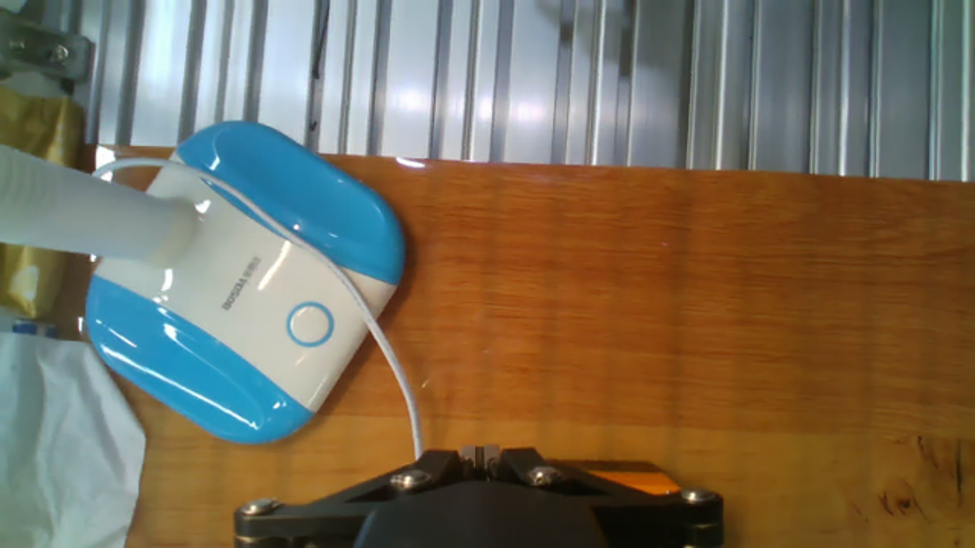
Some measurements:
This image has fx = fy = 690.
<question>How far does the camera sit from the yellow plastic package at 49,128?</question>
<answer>0.423m</answer>
